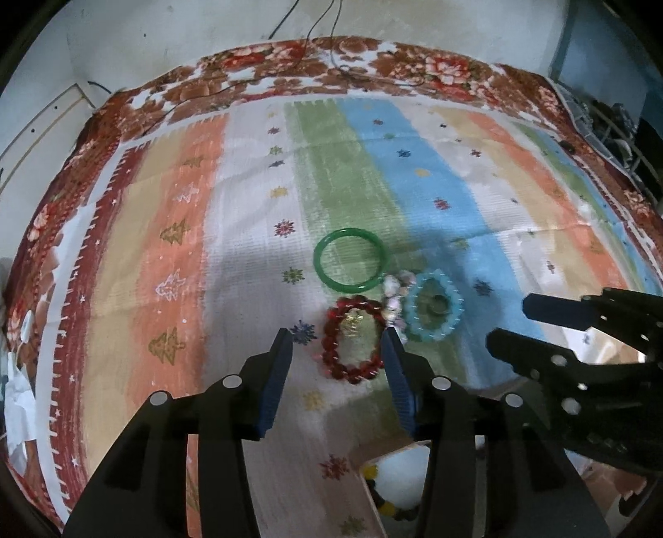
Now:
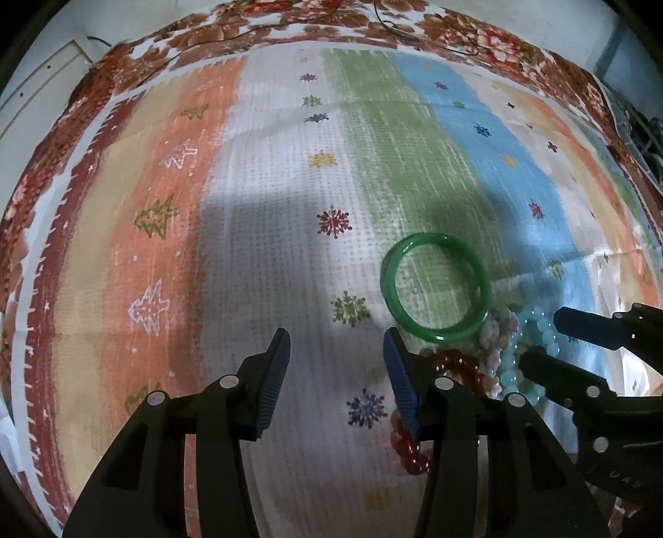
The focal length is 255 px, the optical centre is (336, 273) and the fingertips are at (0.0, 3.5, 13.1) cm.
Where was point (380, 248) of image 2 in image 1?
[313, 241]
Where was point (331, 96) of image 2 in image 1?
[289, 144]
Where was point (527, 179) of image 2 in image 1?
[438, 183]
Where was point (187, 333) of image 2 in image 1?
[196, 295]
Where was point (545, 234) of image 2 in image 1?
[450, 220]
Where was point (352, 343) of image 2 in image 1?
[293, 293]
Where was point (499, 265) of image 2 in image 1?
[402, 244]
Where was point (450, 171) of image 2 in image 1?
[367, 188]
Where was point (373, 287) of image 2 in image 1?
[308, 263]
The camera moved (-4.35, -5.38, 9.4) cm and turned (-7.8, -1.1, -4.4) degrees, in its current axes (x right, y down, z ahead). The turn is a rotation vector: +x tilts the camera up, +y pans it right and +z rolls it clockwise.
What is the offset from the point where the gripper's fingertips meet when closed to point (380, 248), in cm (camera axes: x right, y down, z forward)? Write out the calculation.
Match in image 1: (313, 241)
Lens distortion: small
With the camera's turn undone = (313, 241) rotated by (7.8, 1.1, 4.4) degrees = (321, 203)
Shift in x = 321 - 380 = -59 px
Pixels from centre = 321 - 336 = -15 px
Depth = (focal length * move right - pixels from centre * move ahead) / shift = (255 * (-4.35) - (-15) * 9.4) / (-59) = (-1109.25 - (-141)) / (-59) = -968.25 / (-59) = 16.4 cm
Right of the camera = (x - centre x) * depth / focal length = (380 - 336) * 16.4 / 255 = 2.8 cm
Down from the camera = (y - centre y) * depth / focal length = (248 - 273) * 16.4 / 255 = -1.6 cm
From the fingertips = (right, down, depth) - fingertips = (2.8, -1.6, 16.4) - (0.0, 3.5, 13.1) = (2.8, -5.1, 3.3) cm
Between the fingers? no
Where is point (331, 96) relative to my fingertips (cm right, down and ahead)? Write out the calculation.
Match in image 1: (289, 144)
Lens distortion: too large to triangulate
Depth ≈ 22.9 cm
Right of the camera ≈ -0.5 cm
Down from the camera ≈ -19.3 cm
From the fingertips = (right, down, depth) - fingertips = (-0.5, -19.3, 22.9) - (0.0, 3.5, 13.1) = (-0.5, -22.8, 9.8) cm
Between the fingers? no
